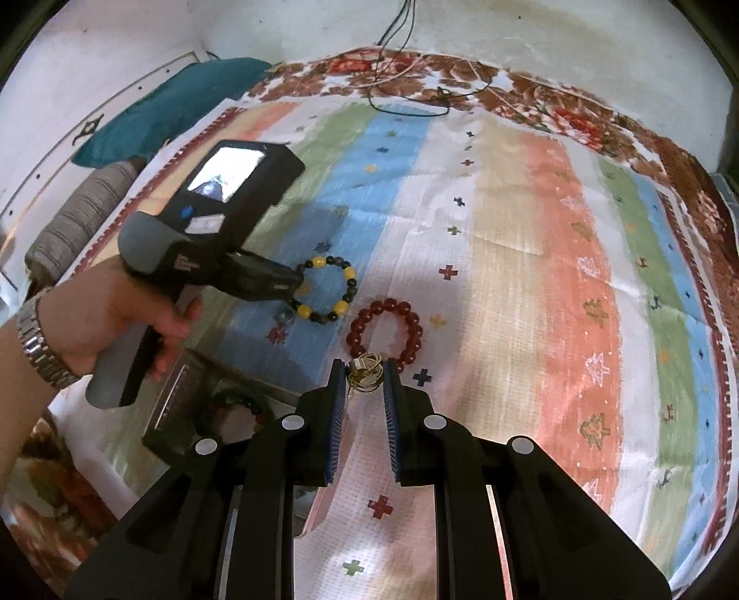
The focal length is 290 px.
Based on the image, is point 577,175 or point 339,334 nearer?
point 339,334

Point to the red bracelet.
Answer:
(386, 329)

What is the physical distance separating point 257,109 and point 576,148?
0.809 metres

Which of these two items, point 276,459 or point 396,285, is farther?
point 396,285

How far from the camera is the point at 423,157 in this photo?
0.408 metres

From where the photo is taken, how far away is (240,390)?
0.232m

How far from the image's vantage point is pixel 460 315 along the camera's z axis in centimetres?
26.1

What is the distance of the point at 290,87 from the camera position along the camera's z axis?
643 millimetres

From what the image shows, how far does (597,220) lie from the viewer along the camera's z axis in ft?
1.082

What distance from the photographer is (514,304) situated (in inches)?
10.37

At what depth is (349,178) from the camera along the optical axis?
0.388m

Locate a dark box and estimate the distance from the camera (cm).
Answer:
(194,416), 20.4 cm

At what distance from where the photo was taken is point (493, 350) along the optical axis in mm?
243

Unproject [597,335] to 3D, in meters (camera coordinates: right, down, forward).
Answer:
(0.253, 0.037, 0.237)

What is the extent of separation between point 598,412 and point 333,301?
298 mm

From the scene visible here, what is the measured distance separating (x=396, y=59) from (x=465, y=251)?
2.544ft

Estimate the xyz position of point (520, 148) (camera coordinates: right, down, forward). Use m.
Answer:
(0.291, -0.293, 0.428)

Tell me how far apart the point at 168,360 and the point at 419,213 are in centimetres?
30.5

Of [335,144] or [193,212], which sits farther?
[335,144]
